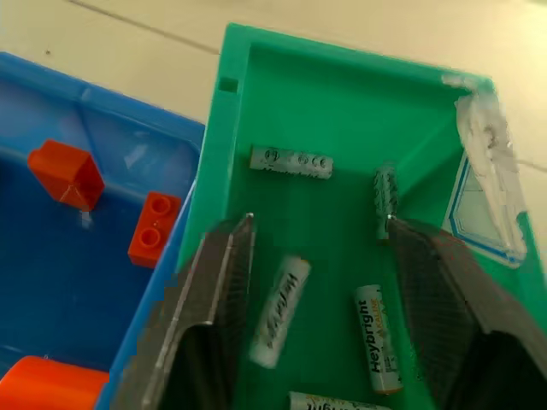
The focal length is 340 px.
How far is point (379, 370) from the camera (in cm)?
15.0
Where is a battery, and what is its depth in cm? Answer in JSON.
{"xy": [386, 382], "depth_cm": 14.8}
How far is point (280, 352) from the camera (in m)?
0.150
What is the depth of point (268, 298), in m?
0.154
